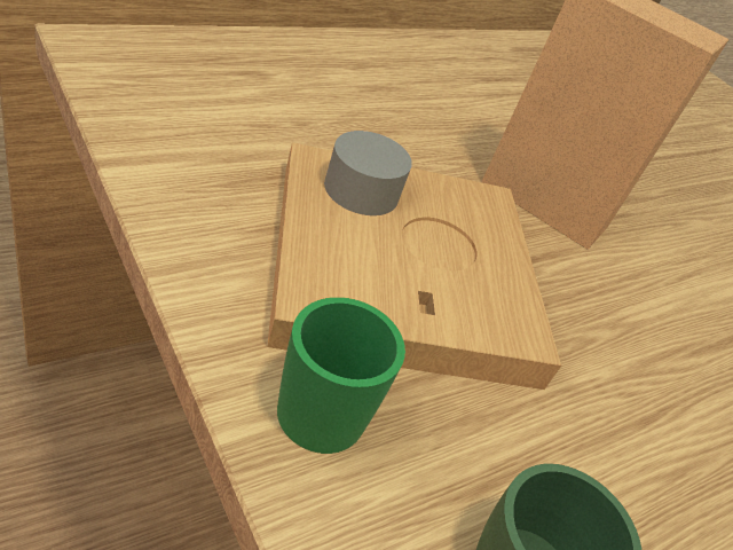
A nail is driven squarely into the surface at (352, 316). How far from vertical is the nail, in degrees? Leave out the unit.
89
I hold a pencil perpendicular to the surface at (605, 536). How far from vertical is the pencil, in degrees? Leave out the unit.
87
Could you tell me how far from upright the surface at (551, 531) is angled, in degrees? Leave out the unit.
10
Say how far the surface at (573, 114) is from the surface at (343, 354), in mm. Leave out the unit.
273
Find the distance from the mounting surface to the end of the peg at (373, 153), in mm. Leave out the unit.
32
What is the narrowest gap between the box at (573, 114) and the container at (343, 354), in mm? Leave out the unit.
257
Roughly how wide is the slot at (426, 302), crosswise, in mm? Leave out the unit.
10
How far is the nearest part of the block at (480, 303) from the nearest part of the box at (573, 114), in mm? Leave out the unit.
24
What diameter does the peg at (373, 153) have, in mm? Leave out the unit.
55
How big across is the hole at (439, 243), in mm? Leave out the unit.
54
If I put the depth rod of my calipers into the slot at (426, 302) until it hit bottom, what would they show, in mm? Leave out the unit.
11
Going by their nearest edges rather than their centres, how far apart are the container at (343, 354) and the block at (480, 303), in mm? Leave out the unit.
15
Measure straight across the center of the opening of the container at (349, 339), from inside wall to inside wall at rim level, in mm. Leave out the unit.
48
